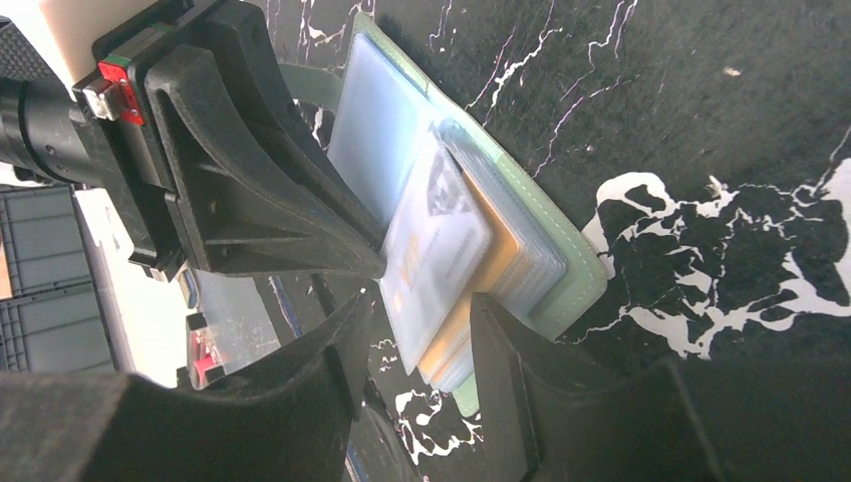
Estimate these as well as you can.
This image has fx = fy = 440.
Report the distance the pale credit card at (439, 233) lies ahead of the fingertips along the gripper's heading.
~1.0 inches
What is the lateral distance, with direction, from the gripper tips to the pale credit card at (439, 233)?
Right by 0.3 inches
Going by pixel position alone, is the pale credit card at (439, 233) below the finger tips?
No
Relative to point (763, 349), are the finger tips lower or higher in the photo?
Higher
